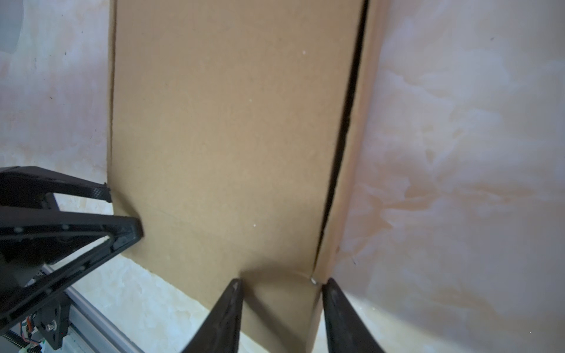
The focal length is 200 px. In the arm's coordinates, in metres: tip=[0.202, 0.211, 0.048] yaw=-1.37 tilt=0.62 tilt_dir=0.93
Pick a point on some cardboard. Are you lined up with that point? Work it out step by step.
Cardboard: at (228, 90)
Going straight down, the gripper lands at: (282, 285)
Offset right in the picture ≈ -0.023 m
Offset up in the picture ≈ 0.089 m
Picture right, in the arm's axes = (cos(yaw), sin(yaw)) = (cos(-1.37), sin(-1.37)) = (0.199, -0.980)
Picture up, in the arm's axes = (-sin(yaw), cos(yaw)) = (0.980, 0.199)
Move = offset right × picture right + offset up × picture up = -0.023 × (0.199, -0.980) + 0.089 × (0.980, 0.199) = (0.083, 0.040) m
Target = tip + move = (0.202, 0.211) + (0.083, 0.040) = (0.285, 0.251) m
Length of the move = √(0.083² + 0.040²) = 0.092 m
Lined up (within 0.02 m)? 0.092 ≥ 0.02, so no
